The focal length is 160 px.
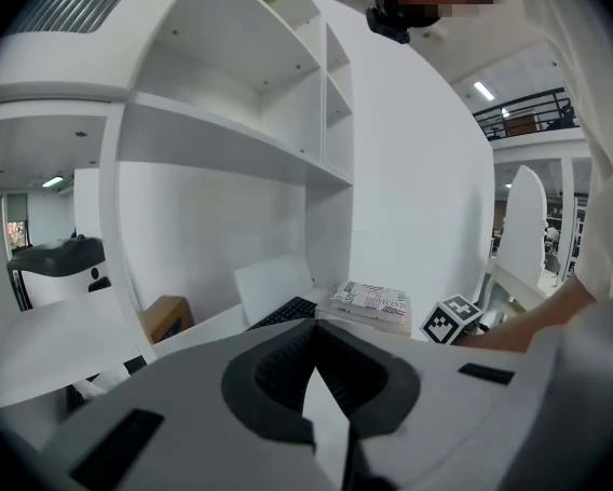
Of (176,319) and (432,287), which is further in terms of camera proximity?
(432,287)

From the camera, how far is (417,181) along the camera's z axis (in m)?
0.873

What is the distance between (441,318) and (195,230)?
3.320 ft

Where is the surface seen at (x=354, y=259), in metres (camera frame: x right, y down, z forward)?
(0.289, 0.086, 0.953)

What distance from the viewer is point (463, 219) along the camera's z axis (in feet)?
3.320

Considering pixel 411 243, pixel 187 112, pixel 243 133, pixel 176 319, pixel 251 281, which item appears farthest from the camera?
pixel 411 243

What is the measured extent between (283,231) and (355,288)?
0.482 meters

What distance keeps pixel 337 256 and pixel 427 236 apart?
0.744m

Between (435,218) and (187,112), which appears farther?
(435,218)

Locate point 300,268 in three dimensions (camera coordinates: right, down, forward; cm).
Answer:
(-2.9, 11.0, 78.3)

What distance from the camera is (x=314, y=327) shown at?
0.328 ft

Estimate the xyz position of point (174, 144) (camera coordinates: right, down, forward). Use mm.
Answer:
(-215, -161, 195)

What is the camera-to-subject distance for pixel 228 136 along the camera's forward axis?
0.202m

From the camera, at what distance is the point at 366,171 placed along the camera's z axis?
32.30 inches

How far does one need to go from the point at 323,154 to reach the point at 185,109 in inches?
13.37

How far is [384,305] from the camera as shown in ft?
1.582

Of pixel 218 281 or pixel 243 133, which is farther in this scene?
pixel 218 281

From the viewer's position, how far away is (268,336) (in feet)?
0.274

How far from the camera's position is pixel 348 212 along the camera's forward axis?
677 mm

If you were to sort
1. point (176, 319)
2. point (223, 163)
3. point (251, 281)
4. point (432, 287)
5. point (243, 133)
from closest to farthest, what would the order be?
point (243, 133) < point (223, 163) < point (251, 281) < point (176, 319) < point (432, 287)

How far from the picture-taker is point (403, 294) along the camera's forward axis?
21.43 inches

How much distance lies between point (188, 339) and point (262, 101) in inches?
30.39

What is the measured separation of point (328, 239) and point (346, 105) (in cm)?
57.9
